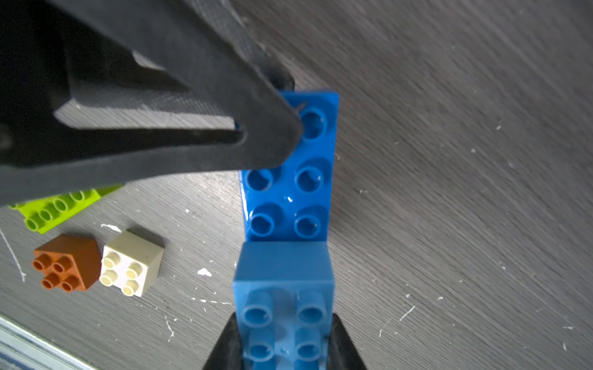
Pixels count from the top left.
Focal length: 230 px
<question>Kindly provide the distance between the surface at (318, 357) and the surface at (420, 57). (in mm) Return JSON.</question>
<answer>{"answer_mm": 125}</answer>
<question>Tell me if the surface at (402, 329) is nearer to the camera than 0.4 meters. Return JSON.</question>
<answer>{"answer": true}</answer>
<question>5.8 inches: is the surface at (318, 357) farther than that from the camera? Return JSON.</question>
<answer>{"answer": false}</answer>
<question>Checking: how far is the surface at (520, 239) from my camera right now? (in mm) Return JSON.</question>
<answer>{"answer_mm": 135}</answer>
